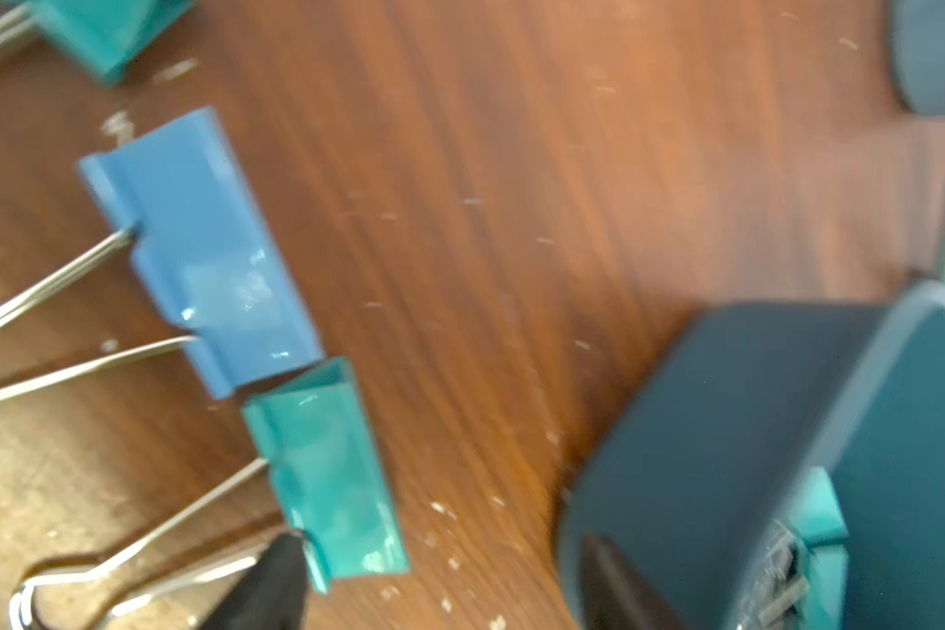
[INFO] grip width for the blue clip at x=170, y=188: 2.6 centimeters
